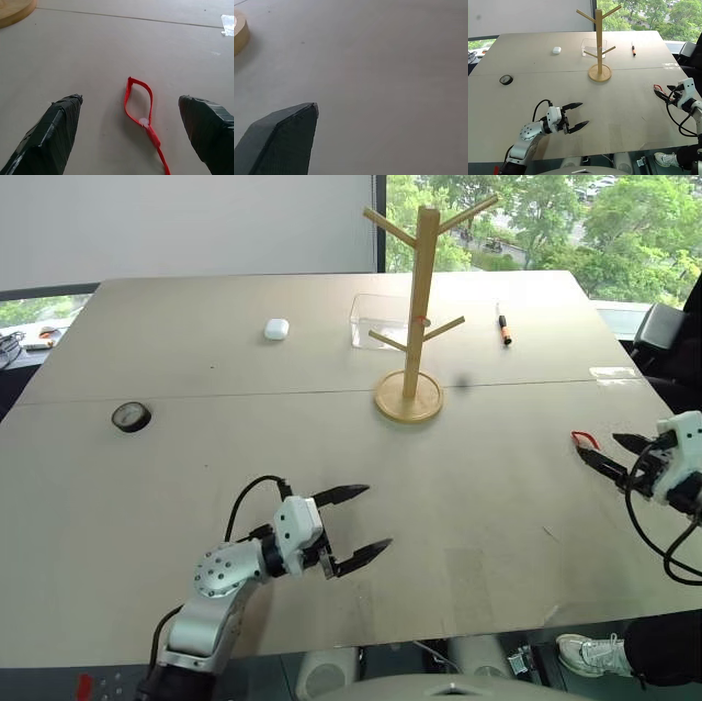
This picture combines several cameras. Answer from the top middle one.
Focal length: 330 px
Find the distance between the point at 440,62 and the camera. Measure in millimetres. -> 230
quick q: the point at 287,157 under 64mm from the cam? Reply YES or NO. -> NO
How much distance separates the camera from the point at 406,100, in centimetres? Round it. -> 20
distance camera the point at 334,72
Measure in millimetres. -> 232
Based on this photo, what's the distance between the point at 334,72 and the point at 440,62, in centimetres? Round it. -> 8
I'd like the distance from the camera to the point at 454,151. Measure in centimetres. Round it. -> 16
